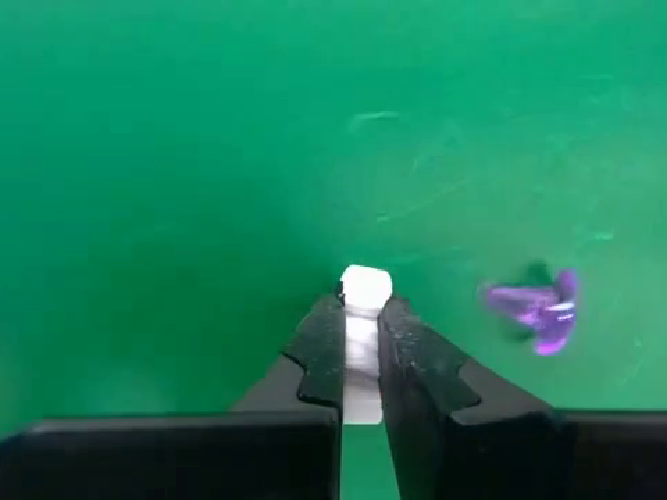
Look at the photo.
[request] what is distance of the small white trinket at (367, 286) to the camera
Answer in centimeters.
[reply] 10.7
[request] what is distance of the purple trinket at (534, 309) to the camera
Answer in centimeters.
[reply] 12.9
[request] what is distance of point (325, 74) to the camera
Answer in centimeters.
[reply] 11.2
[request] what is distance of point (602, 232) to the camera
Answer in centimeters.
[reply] 13.2
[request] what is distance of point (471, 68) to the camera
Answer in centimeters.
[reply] 11.9
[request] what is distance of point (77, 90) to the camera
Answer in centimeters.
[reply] 10.1
